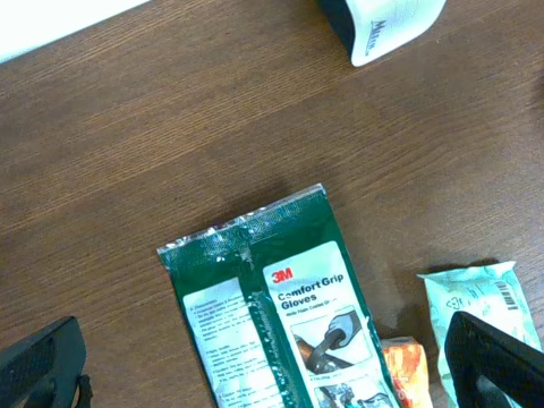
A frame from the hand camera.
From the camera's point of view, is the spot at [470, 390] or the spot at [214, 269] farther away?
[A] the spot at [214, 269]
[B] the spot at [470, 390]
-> A
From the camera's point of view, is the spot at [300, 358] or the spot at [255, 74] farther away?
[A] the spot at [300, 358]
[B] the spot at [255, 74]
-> B
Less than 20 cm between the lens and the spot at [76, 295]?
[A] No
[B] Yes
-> A
